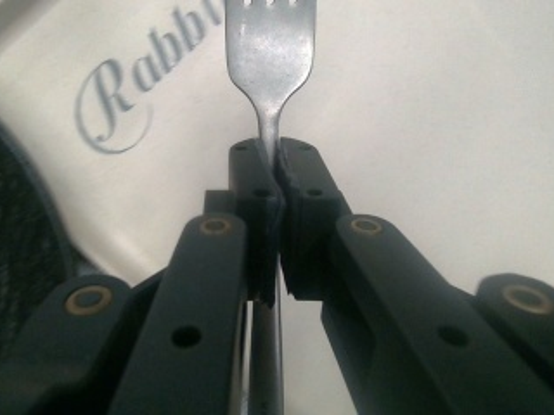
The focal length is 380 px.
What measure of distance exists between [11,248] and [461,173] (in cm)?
18.9

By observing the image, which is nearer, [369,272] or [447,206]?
[369,272]

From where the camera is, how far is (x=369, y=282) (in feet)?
0.22

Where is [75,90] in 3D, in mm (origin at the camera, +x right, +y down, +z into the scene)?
(-79, -46, 141)

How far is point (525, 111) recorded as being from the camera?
0.627 ft

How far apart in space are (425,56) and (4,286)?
0.20 metres

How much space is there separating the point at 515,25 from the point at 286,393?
0.661ft

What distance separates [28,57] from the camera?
0.14 metres

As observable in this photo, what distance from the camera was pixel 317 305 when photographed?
166 mm

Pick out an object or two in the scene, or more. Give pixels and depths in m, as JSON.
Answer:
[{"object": "fork", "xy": [270, 52], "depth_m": 0.117}]

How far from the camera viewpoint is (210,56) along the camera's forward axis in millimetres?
154

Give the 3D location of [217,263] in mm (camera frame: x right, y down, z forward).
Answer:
(-11, 10, 69)

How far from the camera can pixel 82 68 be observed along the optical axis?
0.14 metres

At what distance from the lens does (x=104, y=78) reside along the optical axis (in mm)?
144

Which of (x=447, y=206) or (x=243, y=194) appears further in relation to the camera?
(x=447, y=206)

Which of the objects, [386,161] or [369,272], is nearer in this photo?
[369,272]

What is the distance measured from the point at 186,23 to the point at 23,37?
0.206 feet

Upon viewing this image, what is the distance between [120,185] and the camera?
0.14m
